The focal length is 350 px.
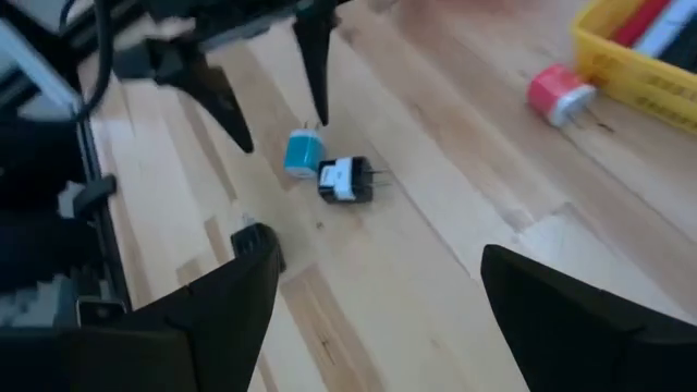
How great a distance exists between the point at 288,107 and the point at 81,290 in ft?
0.848

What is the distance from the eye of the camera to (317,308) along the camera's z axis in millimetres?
280

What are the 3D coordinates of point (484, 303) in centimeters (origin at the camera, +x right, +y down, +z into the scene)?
(9.4, 7.3, 24.5)

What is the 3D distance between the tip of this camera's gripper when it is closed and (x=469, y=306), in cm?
16.7

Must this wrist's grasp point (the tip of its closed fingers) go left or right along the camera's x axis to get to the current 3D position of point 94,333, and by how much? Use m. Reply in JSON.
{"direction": "left", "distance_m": 0.040}

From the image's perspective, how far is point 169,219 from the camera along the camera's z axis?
361 mm

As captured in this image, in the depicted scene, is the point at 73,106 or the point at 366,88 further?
the point at 73,106

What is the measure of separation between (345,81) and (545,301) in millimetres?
314

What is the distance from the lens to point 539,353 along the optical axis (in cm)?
7.9

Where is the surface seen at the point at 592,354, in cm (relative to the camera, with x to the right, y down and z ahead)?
(4.5, 2.9, 6.4)

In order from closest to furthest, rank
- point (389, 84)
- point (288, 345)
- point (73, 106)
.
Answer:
point (288, 345), point (389, 84), point (73, 106)

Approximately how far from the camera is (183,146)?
393 millimetres

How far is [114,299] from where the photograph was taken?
33.4 centimetres

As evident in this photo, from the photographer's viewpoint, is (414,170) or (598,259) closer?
(598,259)

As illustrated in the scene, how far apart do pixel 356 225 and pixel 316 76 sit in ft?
0.400

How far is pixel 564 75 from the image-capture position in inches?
10.02

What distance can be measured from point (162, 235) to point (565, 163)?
0.368 meters

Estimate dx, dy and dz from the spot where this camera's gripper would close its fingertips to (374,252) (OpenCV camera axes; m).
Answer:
(0.010, 0.025, 0.174)

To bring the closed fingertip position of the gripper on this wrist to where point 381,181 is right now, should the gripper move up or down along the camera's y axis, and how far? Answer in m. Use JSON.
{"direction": "up", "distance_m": 0.033}

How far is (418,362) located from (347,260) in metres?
0.091

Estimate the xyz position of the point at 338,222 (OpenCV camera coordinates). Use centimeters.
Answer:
(-0.9, 2.1, 30.2)

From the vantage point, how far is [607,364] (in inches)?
2.42

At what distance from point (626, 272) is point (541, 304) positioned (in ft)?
0.662

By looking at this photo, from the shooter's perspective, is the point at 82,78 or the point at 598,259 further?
the point at 82,78

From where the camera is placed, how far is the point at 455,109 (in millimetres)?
305

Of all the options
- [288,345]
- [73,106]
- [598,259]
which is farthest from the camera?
[73,106]

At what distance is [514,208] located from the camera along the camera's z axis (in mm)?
261
